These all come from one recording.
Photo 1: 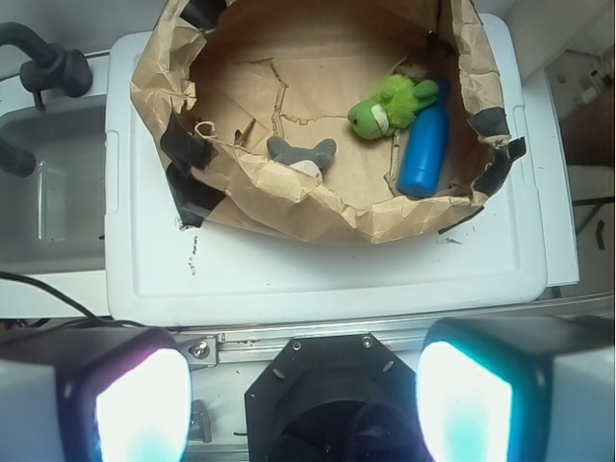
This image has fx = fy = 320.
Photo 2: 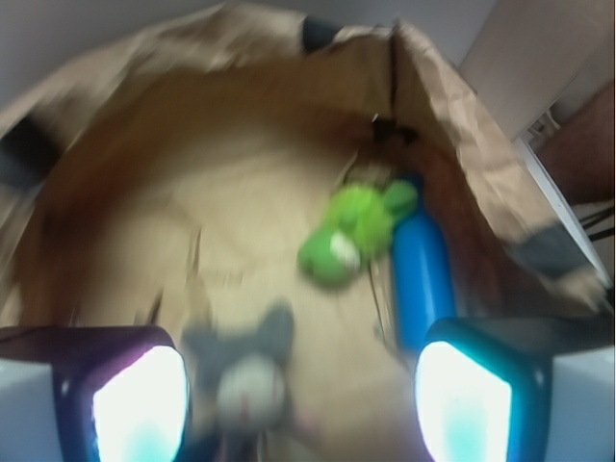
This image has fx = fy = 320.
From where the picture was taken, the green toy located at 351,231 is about 7.3 inches away.
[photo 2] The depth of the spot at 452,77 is 4.9 inches.
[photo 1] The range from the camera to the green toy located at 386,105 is 10.6 inches.
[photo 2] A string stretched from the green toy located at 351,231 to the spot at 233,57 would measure 4.6 inches.
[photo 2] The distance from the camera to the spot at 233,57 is 6.8 inches.
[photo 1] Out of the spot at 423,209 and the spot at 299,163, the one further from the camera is the spot at 299,163.
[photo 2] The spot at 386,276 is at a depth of 7.9 inches.
